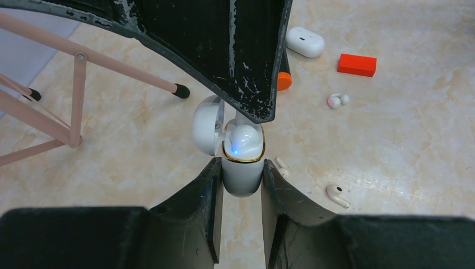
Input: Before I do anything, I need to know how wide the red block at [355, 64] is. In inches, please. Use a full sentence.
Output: The real width of the red block at [355, 64] is roughly 1.1 inches.
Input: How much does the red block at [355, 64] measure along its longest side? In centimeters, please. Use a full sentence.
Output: Tip to tip, the red block at [355, 64] measures about 5.1 centimeters.
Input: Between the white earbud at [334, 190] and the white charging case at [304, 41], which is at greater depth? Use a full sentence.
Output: Of the pair the white earbud at [334, 190] and the white charging case at [304, 41], the one farther out is the white charging case.
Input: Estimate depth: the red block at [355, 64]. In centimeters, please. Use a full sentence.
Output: The red block at [355, 64] appears at a camera distance of 35.0 centimeters.
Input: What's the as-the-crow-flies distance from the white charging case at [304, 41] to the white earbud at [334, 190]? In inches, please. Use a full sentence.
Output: The estimated distance from the white earbud at [334, 190] to the white charging case at [304, 41] is 8.9 inches.
